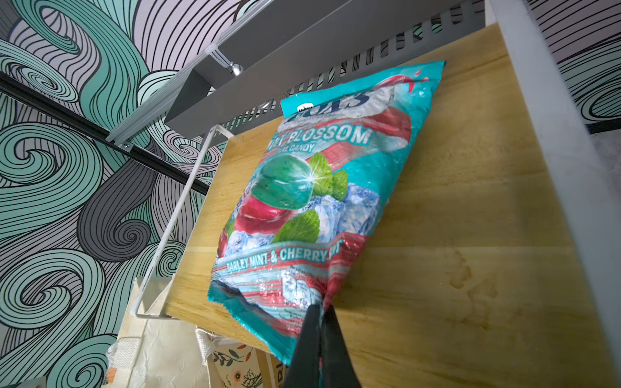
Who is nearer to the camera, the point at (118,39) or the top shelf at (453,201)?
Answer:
The top shelf at (453,201).
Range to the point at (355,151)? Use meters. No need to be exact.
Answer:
Approximately 0.11 meters.
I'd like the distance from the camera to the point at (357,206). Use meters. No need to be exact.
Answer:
Approximately 0.10 meters.
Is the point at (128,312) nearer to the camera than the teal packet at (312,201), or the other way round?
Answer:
The teal packet at (312,201).
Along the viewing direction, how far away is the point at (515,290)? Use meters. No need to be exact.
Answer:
Approximately 0.08 meters.
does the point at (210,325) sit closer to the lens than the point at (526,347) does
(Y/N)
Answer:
N.
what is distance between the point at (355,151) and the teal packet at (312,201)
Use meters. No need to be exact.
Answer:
Approximately 0.03 meters.
